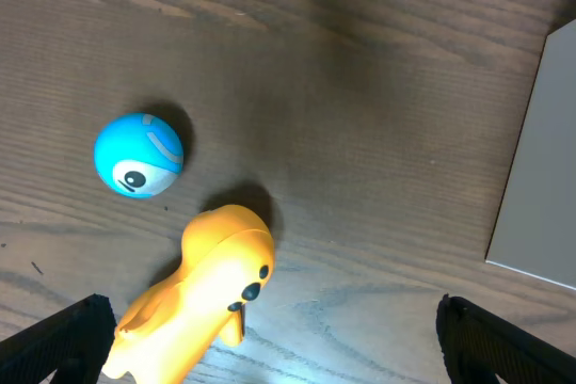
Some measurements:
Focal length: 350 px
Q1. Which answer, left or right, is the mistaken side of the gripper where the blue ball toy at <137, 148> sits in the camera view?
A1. right

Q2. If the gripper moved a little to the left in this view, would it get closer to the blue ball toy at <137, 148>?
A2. yes

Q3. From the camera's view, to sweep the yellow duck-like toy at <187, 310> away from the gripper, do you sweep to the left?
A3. yes

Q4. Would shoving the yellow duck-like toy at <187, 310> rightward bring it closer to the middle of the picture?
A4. yes

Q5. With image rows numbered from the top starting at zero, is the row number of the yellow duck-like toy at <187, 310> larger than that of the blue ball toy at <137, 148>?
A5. yes

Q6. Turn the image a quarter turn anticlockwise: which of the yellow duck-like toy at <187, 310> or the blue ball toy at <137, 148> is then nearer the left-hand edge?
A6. the blue ball toy

